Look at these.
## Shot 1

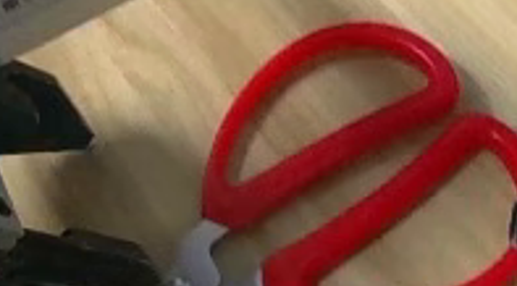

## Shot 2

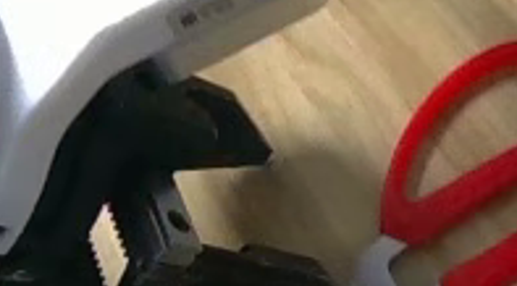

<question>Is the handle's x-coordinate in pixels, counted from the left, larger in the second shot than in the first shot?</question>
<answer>yes</answer>
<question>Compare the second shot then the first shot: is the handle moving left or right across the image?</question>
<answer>left</answer>
